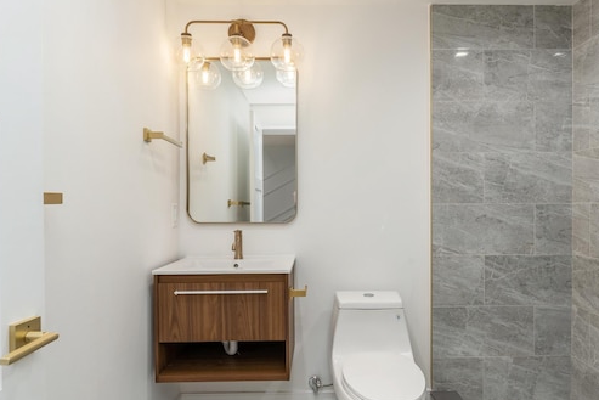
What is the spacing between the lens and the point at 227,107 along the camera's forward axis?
237cm

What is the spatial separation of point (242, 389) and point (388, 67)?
2130 millimetres

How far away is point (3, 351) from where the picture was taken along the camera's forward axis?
733 mm

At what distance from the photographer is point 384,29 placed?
2.33 metres

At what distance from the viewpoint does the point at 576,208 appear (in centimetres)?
221

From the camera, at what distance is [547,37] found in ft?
7.44

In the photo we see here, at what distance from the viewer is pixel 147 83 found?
1.93 meters

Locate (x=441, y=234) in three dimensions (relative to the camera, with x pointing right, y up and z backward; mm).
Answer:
(869, -208, -2292)

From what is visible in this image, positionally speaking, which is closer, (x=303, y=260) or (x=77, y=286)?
(x=77, y=286)

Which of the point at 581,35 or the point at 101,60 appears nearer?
the point at 101,60

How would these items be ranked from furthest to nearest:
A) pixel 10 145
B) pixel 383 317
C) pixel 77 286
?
pixel 383 317, pixel 77 286, pixel 10 145

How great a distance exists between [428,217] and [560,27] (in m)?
1.41

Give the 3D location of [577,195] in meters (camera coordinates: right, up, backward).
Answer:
(1.66, 0.03, -2.19)

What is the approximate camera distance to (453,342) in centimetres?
227

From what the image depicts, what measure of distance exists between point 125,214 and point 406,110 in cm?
165

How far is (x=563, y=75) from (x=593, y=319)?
1.44 metres

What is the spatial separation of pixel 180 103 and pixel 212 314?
1272 millimetres

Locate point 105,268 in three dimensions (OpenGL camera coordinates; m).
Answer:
(-0.73, -0.26, -1.50)

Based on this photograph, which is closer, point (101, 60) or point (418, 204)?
point (101, 60)

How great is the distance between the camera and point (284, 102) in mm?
2342

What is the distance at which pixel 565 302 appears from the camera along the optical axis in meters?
2.24

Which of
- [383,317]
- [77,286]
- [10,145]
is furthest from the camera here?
[383,317]

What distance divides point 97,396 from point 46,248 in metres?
0.63
